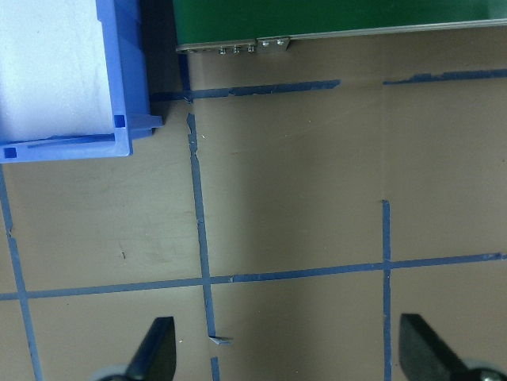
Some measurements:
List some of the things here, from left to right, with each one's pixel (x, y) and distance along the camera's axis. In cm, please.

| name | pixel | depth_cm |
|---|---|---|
| blue plastic bin | [129, 118] | 32.0 |
| green conveyor belt | [197, 21] | 35.9 |

